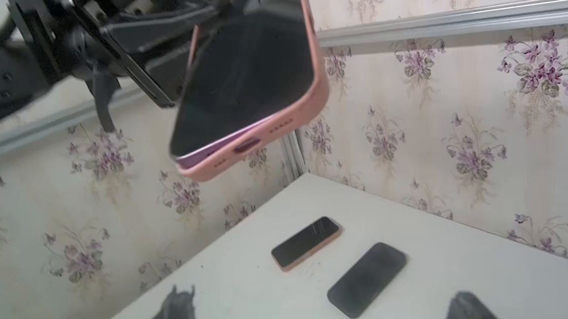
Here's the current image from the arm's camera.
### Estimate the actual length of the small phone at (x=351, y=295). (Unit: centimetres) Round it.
15 cm

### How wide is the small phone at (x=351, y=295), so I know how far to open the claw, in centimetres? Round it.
7 cm

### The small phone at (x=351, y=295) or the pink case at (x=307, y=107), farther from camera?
The small phone

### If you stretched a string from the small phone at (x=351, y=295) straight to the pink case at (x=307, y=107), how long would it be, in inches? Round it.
22 in

